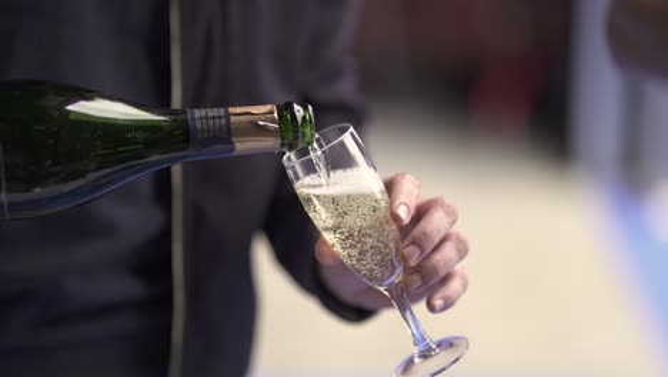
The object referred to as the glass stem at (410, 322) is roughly 5.5 cm long.
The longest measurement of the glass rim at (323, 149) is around 5.1 cm.
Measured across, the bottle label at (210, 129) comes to 3.1 cm.
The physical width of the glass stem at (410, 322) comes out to 0.8 cm.
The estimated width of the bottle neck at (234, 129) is 2.8 cm.
